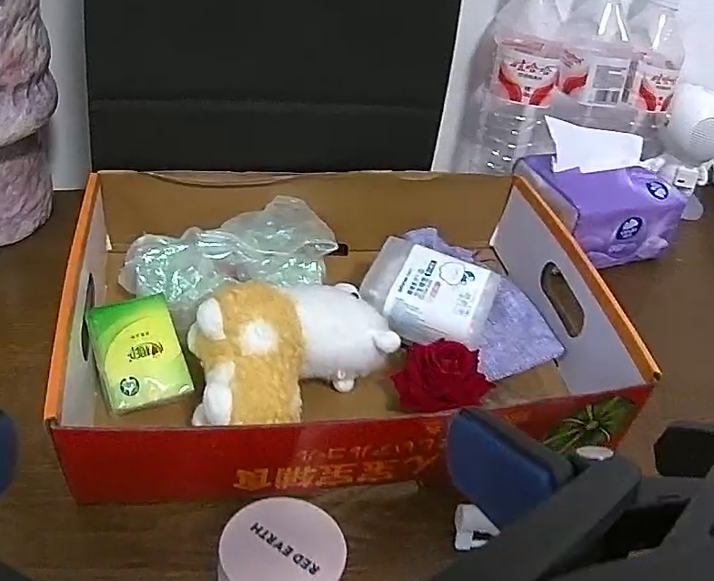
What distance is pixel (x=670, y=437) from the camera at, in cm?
Pixel (x=670, y=437) sits 16.0 cm from the camera.

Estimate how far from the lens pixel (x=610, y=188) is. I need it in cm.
The z-distance from the camera to pixel (x=610, y=188) is 54.8 cm.

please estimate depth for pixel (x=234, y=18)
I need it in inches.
Pixel (x=234, y=18) lies at roughly 16.2 in from the camera.

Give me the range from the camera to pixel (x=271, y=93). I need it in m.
In this image, the depth of pixel (x=271, y=93) is roughly 0.450 m.

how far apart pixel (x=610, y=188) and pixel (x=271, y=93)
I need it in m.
The Euclidean distance from pixel (x=610, y=188) to pixel (x=271, y=93) measures 0.297 m.

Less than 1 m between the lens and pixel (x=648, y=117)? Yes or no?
yes

